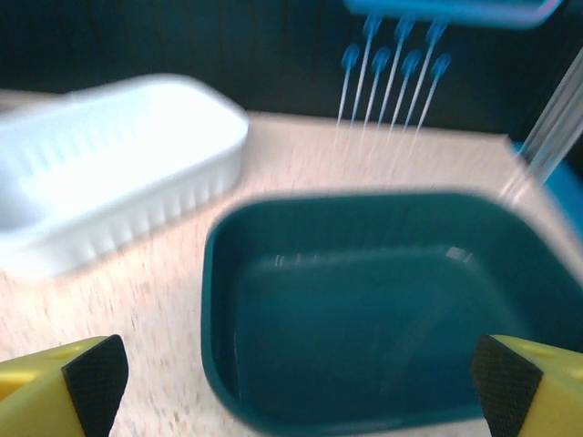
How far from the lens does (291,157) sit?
41.9 centimetres

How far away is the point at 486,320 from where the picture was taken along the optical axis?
0.279m

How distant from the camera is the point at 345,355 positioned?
252 millimetres

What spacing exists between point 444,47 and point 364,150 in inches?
5.91

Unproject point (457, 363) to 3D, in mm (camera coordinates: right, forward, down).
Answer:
(118, 253, 101)

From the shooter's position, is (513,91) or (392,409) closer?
(392,409)

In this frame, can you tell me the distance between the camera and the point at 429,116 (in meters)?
0.475

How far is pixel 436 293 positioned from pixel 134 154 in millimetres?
341

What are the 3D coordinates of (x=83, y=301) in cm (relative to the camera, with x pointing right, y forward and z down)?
(-15.9, 26.8, 6.0)

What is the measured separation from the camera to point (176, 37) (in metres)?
0.421

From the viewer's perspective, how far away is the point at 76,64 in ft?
1.467

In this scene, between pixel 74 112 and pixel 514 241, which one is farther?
pixel 74 112

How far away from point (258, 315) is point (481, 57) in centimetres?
39.7

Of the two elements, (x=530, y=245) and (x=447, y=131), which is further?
(x=447, y=131)

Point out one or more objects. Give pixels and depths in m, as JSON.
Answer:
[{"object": "white tray", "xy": [109, 173], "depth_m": 0.369}]

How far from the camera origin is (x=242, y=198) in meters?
0.362

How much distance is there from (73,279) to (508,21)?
508 millimetres

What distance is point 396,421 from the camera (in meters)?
0.165
